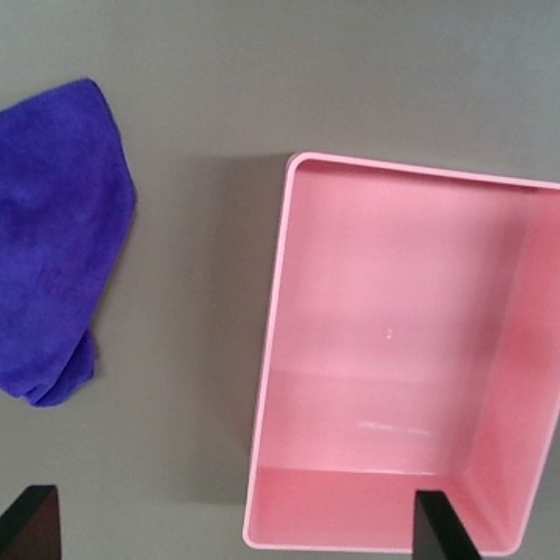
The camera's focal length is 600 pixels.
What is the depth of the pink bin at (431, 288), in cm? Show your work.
Physical size: about 32.6 cm
Edge pixels: (407, 551), (455, 172)
Size in pixels = sqrt((455 - 407)^2 + (551 - 172)^2) = 382 px
Depth = focal length * physical size / size in pixels = 600 * 32.6 / 382 = 51.2 cm
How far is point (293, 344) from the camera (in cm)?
54.5
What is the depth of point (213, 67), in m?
0.470
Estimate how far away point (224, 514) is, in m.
0.597
